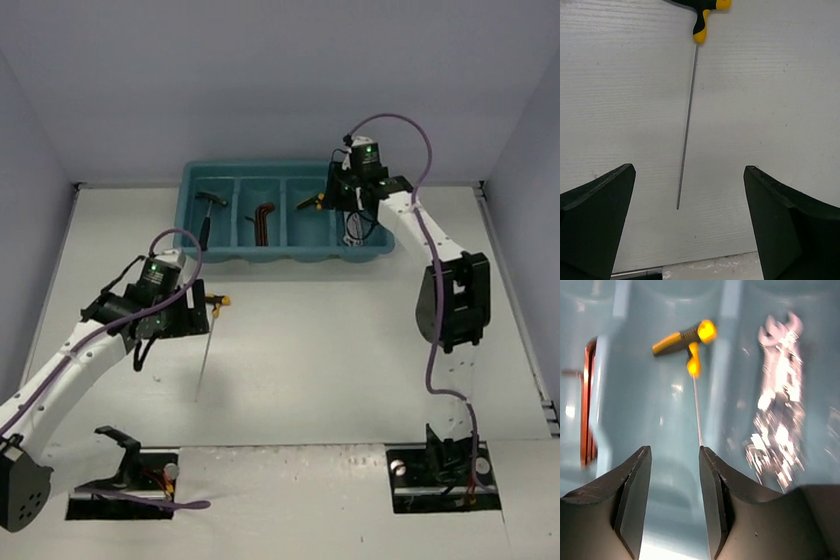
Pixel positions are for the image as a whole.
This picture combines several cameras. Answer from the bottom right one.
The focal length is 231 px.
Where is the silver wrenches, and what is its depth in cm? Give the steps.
Pixel: (777, 397)
Edges: (773, 481), (778, 321)
Span in pixels = sqrt((778 - 773)**2 + (481 - 321)**2) = 160 px
Actual span ~ 17.4 cm
Distance from the camera = focal length * actual span / span in pixels = 231 * 17.4 / 160 = 25.1 cm
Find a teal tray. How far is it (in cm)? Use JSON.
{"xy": [664, 414], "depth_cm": 28.1}
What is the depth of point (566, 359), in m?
0.314
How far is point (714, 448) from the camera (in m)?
0.204
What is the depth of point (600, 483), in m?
0.085
